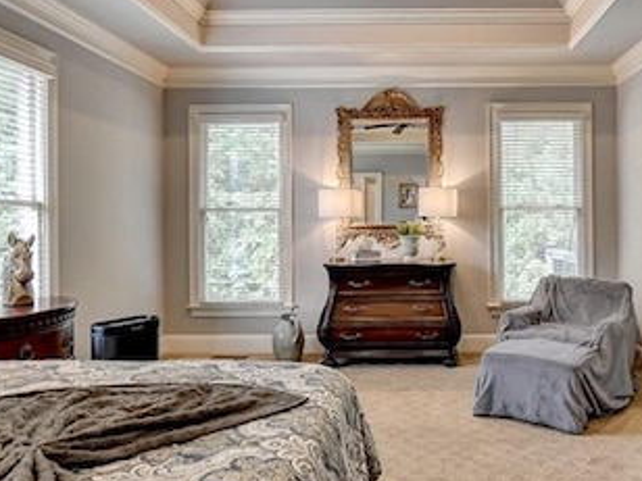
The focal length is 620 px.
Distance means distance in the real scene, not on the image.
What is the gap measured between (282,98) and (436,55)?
4.84 ft

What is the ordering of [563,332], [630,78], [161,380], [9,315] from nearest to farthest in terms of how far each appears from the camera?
1. [161,380]
2. [9,315]
3. [563,332]
4. [630,78]

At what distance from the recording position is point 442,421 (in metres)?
3.77

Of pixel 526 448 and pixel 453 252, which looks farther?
pixel 453 252

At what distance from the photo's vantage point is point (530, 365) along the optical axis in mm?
3687

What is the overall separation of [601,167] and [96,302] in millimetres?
4349

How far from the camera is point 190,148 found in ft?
18.7

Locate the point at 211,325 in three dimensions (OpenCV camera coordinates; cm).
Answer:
(-97, 76, 578)

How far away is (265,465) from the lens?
143cm

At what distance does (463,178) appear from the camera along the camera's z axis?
5498mm

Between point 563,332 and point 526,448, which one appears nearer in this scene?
point 526,448

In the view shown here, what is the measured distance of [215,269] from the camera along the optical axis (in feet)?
19.0

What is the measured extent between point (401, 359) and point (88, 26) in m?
3.45

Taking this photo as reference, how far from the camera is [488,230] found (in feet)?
18.0

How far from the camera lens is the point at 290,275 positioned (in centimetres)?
570

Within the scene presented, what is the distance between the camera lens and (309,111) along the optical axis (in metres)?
5.60

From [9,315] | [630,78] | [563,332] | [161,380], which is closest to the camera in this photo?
[161,380]

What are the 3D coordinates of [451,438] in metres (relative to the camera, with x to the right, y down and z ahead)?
(0.75, 1.11, 3.50)

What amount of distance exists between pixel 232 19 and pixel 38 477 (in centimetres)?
422

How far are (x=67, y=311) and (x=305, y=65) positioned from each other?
3.10 m

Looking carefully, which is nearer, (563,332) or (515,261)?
(563,332)

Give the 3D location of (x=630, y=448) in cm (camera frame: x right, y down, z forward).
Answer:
(168, 112, 327)

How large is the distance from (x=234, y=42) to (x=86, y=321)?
2396 mm
